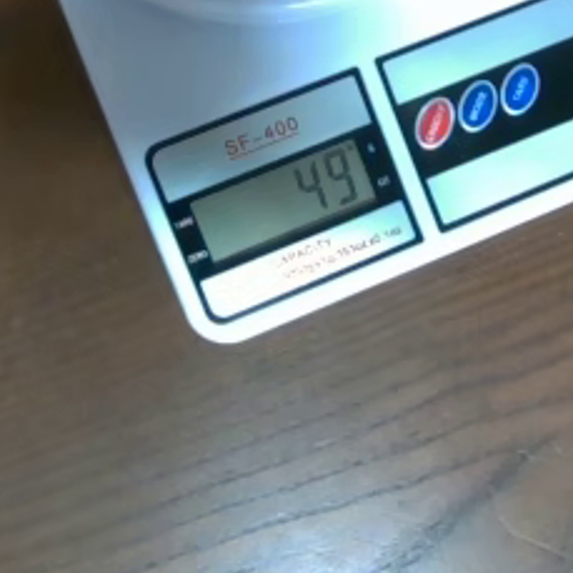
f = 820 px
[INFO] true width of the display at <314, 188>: 2 centimetres
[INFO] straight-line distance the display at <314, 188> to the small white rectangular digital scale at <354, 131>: 2 centimetres
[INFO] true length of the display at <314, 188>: 5 centimetres
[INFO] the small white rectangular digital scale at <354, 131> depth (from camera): 24 centimetres
